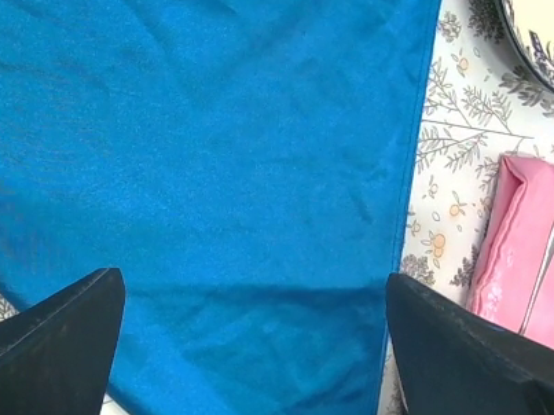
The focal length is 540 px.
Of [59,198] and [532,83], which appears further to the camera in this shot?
[532,83]

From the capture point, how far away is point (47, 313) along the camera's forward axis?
10.5cm

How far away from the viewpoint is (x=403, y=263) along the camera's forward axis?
1.167ft

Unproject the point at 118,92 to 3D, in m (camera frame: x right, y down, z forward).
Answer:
(-0.072, -0.052, 0.245)

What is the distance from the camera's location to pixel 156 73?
0.253m

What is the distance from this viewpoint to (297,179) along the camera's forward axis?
0.990ft

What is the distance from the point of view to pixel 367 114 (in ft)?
1.047

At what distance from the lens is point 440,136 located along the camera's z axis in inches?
13.99

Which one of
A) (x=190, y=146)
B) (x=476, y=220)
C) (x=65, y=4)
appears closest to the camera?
(x=65, y=4)

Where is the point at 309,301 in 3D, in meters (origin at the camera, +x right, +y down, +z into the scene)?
(0.019, 0.056, 0.319)

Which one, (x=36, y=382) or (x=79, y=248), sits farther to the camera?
(x=79, y=248)

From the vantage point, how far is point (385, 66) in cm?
32.0

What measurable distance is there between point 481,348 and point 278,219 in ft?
0.694

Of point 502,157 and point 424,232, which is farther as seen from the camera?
point 502,157

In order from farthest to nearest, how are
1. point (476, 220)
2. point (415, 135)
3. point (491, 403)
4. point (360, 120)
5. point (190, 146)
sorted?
1. point (476, 220)
2. point (415, 135)
3. point (360, 120)
4. point (190, 146)
5. point (491, 403)

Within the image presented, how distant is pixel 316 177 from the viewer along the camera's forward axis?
30.8 centimetres

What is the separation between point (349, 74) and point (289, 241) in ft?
0.329

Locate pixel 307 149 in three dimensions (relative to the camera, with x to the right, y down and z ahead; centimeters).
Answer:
(1.7, -3.2, 30.2)

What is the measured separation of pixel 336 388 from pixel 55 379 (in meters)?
0.267

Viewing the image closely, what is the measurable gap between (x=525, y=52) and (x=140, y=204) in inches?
10.40

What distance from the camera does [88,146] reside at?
24.1 centimetres

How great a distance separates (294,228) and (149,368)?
0.109 m

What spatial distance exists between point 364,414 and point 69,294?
287mm
